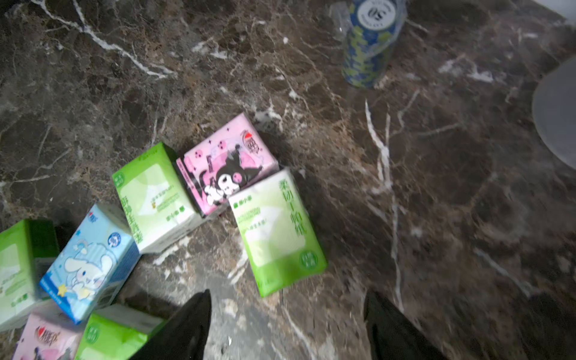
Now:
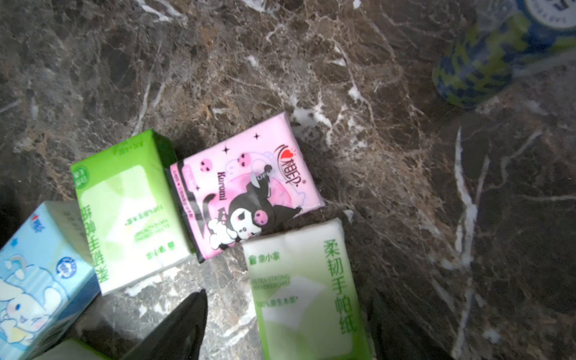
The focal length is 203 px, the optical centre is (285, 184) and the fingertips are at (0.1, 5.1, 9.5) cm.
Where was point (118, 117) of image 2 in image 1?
[137, 144]
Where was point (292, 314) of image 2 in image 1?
[264, 231]
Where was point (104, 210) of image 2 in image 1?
[136, 196]
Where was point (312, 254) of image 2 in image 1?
[272, 191]
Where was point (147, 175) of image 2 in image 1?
[162, 168]
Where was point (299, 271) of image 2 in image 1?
[265, 203]
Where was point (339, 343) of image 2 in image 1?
[296, 242]
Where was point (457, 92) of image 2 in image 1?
[355, 77]
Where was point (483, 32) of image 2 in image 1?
[347, 39]
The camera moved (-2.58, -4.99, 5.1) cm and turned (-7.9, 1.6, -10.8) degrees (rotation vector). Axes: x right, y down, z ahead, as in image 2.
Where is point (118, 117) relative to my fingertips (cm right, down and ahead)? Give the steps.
In image 1: (137, 144)
Lens distortion: small
Without the rotation = (137, 144) rotated by (7.9, -1.6, 10.8) degrees = (134, 83)
Shift in y = 83 - 117 = -34 px
Pixels from centre = 83 - 184 = -101 px
Depth = (focal length * move down - pixels from centre * move ahead) / shift = (203 * (-4.99) - (-101) * 5.1) / (-34) = (-1012.97 - (-515.1)) / (-34) = -497.87 / (-34) = 14.6 cm
Right of the camera ~ -12.0 cm
Down from the camera ~ -4.6 cm
Offset = (right, down, depth) - fingertips = (-12.0, -4.6, 14.6) - (0.1, 5.1, 9.5) = (-12.1, -9.7, 5.1) cm
Would the fingertips close on that exact spot? no
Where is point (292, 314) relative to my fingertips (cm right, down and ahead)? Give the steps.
In image 1: (264, 231)
Lens distortion: small
Without the rotation = (264, 231) rotated by (7.9, -1.6, 10.8) degrees = (253, 197)
Shift in y = 197 - 314 = -117 px
Pixels from centre = 197 - 184 = 13 px
Depth = (focal length * move down - pixels from centre * move ahead) / shift = (203 * (-4.99) - 13 * 5.1) / (-117) = (-1012.97 - 66.3) / (-117) = -1079.27 / (-117) = 9.2 cm
Right of the camera ~ 0.3 cm
Down from the camera ~ 5.5 cm
Offset = (right, down, depth) - fingertips = (0.3, 5.5, 9.2) - (0.1, 5.1, 9.5) = (0.2, 0.4, -0.3) cm
Would the fingertips close on that exact spot? yes
